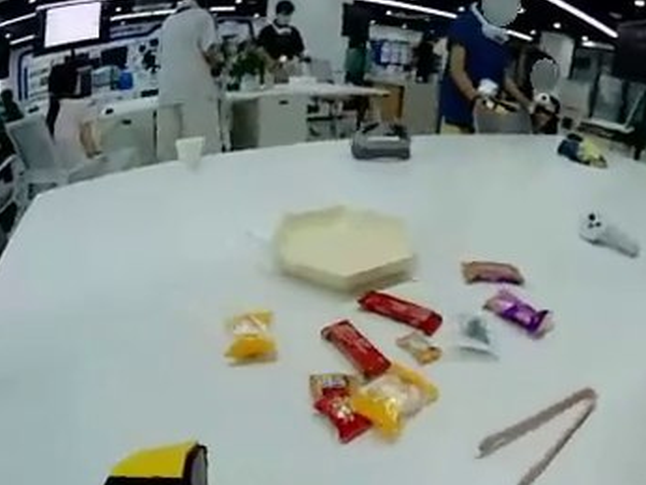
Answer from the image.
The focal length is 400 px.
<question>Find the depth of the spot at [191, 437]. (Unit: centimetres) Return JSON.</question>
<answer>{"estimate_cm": 29.3}</answer>
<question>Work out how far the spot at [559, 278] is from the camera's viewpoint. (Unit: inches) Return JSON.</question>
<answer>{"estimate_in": 19.9}</answer>
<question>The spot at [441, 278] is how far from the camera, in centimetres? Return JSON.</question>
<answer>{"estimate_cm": 51.2}</answer>
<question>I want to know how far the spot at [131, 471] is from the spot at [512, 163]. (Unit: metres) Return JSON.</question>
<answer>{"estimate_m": 1.264}</answer>
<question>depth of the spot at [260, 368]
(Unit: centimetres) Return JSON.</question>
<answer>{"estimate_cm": 36.9}</answer>
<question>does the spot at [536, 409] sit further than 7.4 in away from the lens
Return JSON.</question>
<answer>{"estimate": true}</answer>
